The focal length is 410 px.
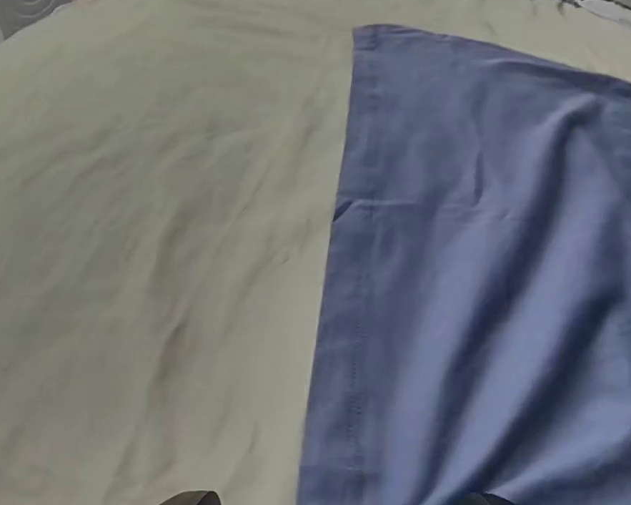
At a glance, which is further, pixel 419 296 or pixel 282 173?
pixel 282 173

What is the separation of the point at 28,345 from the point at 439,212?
0.715ft

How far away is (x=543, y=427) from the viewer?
130mm

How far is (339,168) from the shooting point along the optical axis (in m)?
0.239

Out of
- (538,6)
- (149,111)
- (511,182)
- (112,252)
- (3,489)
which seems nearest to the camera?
(3,489)

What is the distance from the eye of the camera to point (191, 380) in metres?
0.150

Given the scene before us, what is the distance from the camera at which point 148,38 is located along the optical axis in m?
0.432

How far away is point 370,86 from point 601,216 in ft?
0.646

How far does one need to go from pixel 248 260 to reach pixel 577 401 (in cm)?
15.9

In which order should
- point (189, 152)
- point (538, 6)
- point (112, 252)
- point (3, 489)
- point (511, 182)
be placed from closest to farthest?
point (3, 489) → point (112, 252) → point (511, 182) → point (189, 152) → point (538, 6)

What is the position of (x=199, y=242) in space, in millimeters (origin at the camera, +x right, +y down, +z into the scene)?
(-58, -6, 200)

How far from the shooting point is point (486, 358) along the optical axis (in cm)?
15.3

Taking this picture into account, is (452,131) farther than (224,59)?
No

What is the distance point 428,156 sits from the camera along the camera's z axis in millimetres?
245

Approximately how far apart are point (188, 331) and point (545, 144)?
0.255 meters

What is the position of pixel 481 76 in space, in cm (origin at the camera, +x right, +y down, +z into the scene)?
(14.3, -16.2, 32.6)

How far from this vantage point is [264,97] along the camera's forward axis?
30.2cm

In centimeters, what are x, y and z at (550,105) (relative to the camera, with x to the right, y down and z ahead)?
(19.6, -13.3, 30.0)

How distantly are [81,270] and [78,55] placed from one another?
39.1 centimetres

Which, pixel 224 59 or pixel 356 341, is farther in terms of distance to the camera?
pixel 224 59

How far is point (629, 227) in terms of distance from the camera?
0.670 ft

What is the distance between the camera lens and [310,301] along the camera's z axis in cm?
17.6
